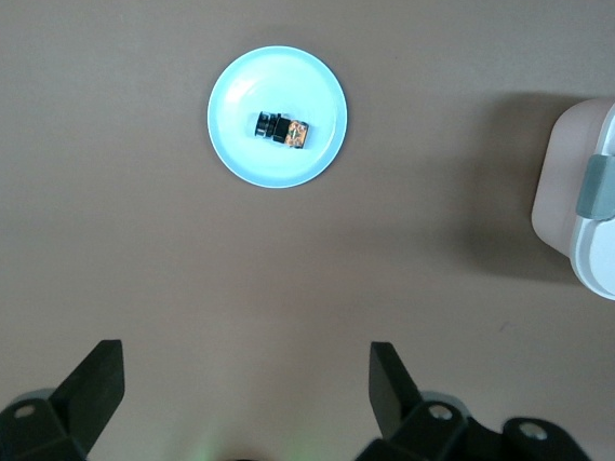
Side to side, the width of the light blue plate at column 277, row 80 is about 7.3 inches.
